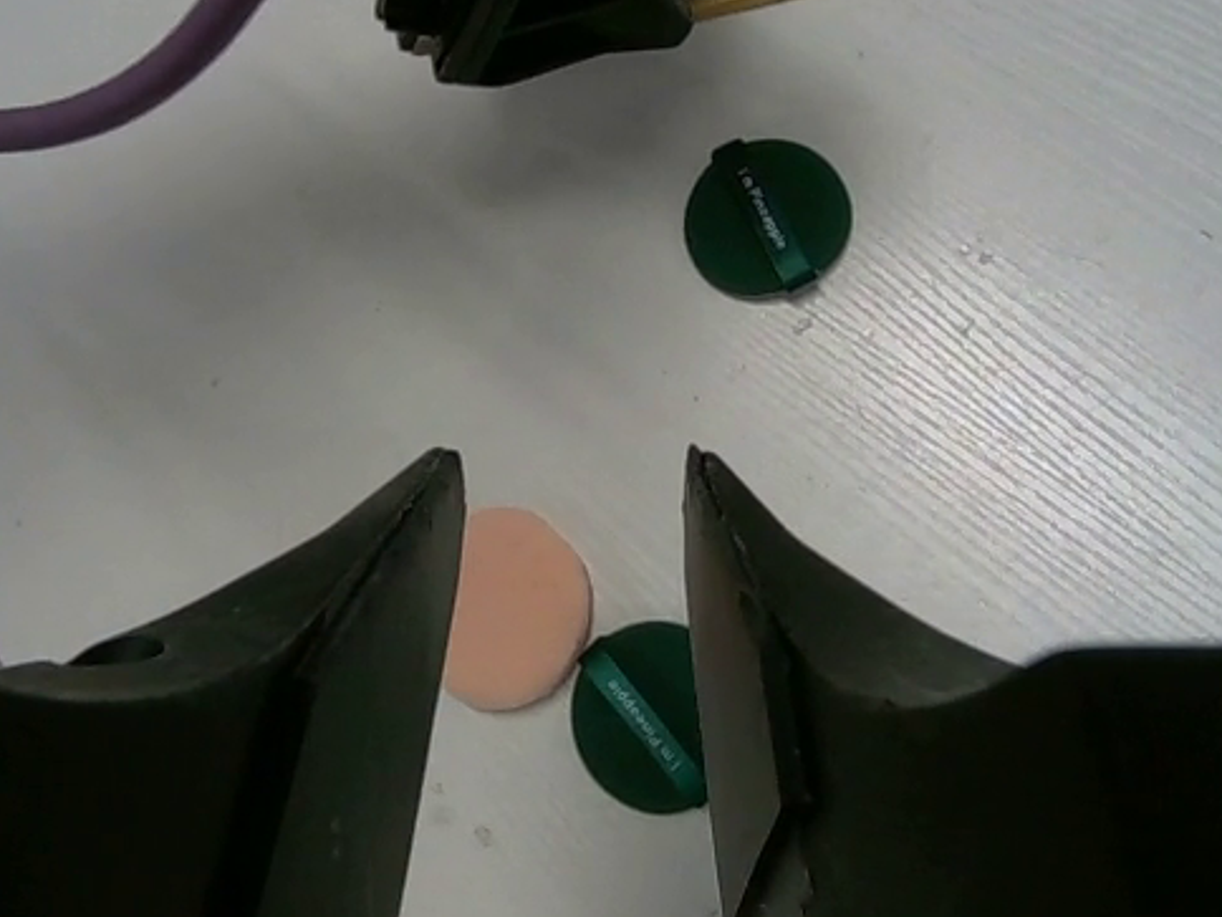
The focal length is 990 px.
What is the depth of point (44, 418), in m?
0.395
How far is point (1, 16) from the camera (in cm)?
47.0
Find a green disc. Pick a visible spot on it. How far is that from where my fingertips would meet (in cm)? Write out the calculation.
Where the fingertips would meet: at (572, 474), depth ≈ 14.9 cm
Green disc: at (632, 713), depth ≈ 28.0 cm
Forward = object depth - fingertip depth = 28.0 - 14.9 = 13.1 cm
Right of the fingertips ≈ 1.1 cm
Down from the fingertips ≈ 8.2 cm
Distance = √(forward² + right² + down²) = √(13.1² + 1.1² + 8.2²) = 15.5 cm
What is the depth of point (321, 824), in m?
0.078
